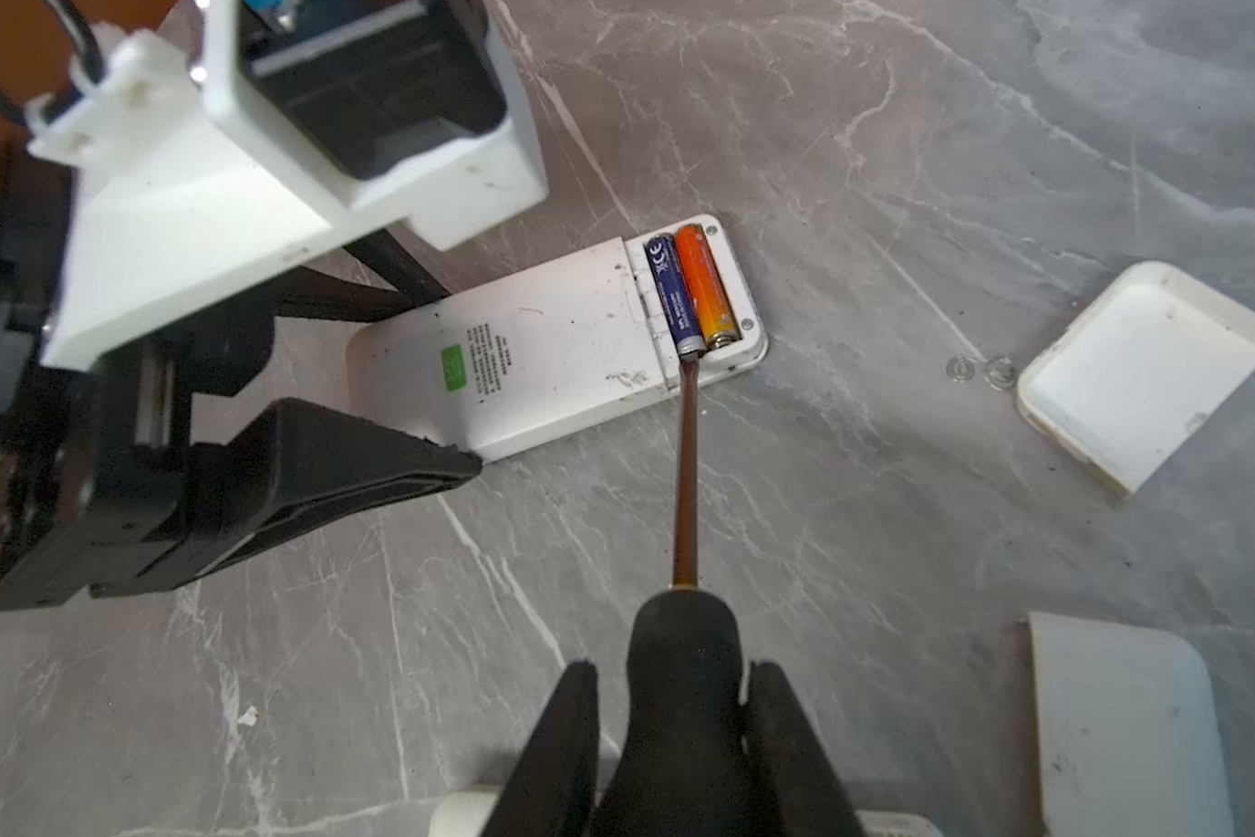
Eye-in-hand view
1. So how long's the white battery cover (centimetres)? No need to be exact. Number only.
6
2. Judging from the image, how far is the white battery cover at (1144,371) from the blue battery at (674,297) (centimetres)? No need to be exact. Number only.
13
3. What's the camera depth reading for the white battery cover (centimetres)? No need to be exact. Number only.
17
